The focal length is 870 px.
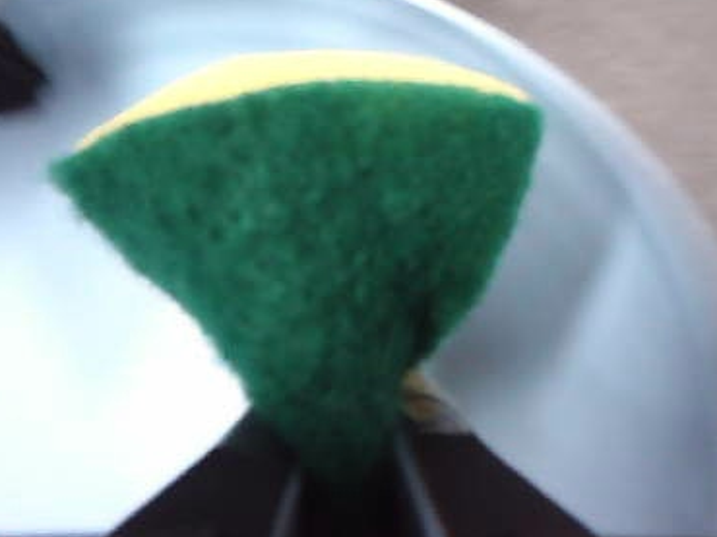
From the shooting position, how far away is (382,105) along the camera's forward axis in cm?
9.5

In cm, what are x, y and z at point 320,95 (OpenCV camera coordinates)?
(-0.4, -1.9, 9.3)

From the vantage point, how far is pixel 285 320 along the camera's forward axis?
93 millimetres

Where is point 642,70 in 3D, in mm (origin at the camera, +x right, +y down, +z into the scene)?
(120, -84, 367)

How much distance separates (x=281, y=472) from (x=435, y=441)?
0.061 feet

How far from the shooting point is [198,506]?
8.7 centimetres

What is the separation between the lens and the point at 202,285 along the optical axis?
95 millimetres

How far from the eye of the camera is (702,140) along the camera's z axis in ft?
1.155

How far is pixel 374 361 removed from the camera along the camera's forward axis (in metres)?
0.097

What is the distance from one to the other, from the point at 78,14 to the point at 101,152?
12.8 cm

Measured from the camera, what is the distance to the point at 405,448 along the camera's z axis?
9.9cm

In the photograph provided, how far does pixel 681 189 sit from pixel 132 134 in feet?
0.954

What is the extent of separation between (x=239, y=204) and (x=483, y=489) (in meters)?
0.039

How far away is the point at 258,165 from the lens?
92mm

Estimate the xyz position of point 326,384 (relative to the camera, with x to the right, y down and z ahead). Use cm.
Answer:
(-0.3, 1.3, 9.6)

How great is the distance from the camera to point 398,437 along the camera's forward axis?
10.2 centimetres

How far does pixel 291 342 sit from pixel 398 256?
0.59 inches

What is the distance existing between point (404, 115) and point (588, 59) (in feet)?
0.981
